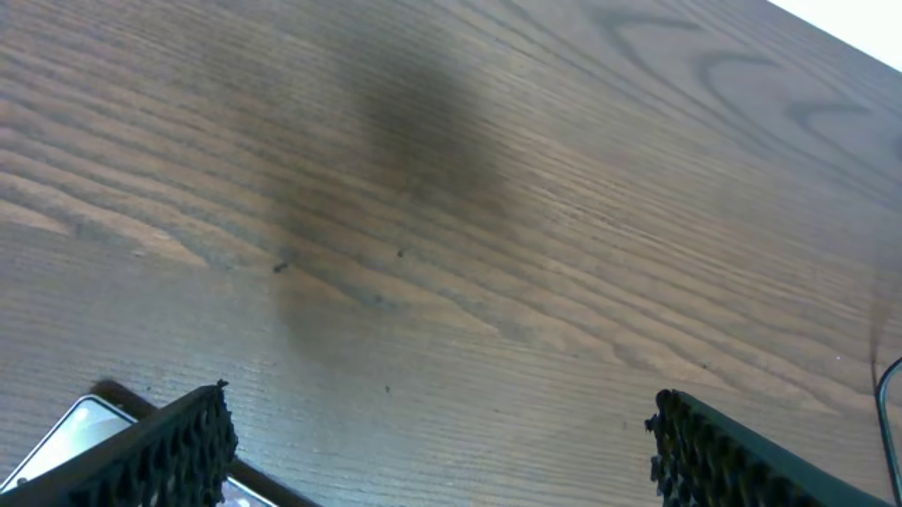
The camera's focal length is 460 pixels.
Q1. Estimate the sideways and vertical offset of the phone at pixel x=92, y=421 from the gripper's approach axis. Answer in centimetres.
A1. The in-plane displacement from the gripper axis to the phone at pixel x=92, y=421 amounts to 15.5 centimetres to the left and 7.8 centimetres down.

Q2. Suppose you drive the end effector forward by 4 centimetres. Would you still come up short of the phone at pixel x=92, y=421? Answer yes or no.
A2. yes

